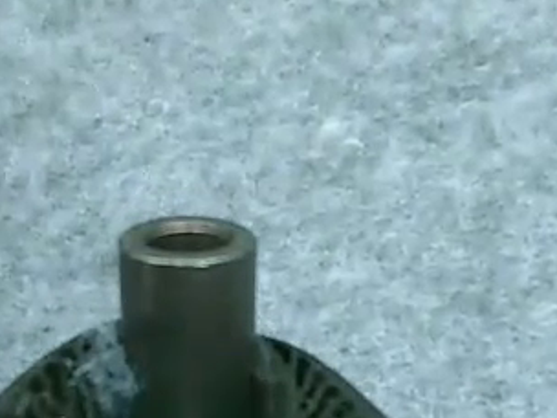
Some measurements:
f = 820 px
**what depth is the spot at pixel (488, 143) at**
16.8 cm.

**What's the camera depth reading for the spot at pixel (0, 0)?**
17.6 cm.

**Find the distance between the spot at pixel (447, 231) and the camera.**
16.6 cm.

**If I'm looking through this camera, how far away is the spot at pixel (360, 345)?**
16.5 cm.

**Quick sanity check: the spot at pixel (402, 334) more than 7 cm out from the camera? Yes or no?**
Yes.

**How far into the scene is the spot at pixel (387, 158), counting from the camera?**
16.8 cm.

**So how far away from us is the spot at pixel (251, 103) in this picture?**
17.1 cm.

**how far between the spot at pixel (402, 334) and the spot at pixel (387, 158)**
3.5 cm.

